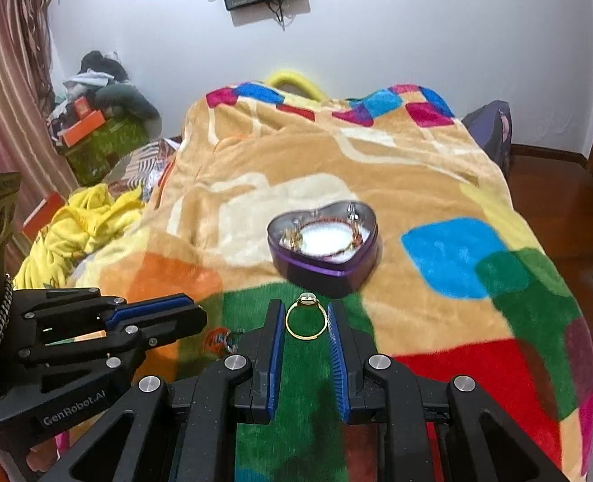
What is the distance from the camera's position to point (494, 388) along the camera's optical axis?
4.94 inches

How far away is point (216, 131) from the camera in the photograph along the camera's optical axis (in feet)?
2.101

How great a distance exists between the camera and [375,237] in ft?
0.751

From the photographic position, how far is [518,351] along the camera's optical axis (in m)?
0.138

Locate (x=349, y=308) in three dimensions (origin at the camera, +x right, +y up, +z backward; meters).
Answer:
(0.039, -0.050, -0.201)

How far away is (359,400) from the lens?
66mm

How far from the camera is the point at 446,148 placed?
523 millimetres

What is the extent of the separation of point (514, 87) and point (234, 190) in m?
1.678

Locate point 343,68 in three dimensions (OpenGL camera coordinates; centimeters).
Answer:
(24.0, 89.6, -124.1)

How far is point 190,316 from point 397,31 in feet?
4.943

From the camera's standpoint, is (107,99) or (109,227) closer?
(109,227)

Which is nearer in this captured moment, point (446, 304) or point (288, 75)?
point (446, 304)

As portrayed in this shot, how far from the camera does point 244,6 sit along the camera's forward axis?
1.011 metres

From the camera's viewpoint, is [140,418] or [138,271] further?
[138,271]

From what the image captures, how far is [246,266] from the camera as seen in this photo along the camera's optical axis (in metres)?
0.263

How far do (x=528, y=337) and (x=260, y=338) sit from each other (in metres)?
0.195

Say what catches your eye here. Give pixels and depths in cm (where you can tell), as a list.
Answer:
- gold ring [305, 320]
- purple heart-shaped tin [323, 245]: 24.3 cm
- silver hoop [222, 339]

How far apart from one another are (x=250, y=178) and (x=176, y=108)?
1.543m
